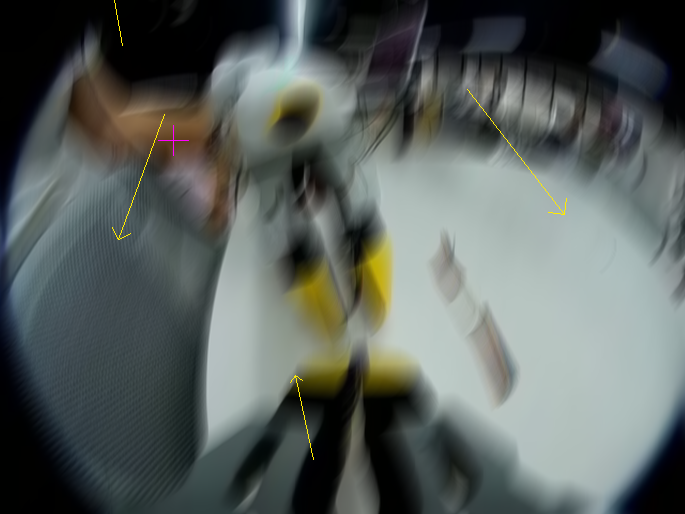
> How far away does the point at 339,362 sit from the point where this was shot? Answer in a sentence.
I'd say 103 millimetres.
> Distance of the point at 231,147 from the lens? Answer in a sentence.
The point at 231,147 sits about 163 millimetres away.
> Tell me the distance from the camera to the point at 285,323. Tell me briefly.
Close to 175 millimetres.
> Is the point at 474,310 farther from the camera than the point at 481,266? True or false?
false
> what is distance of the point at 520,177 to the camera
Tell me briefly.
Roughly 424 millimetres from the viewpoint.
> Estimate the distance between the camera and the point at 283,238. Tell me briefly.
Depth: 146 millimetres.
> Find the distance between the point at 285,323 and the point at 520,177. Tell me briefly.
Around 606 millimetres.
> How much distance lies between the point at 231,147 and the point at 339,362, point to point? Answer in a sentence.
I'd say 191 millimetres.
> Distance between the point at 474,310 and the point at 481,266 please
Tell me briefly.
Around 68 millimetres.
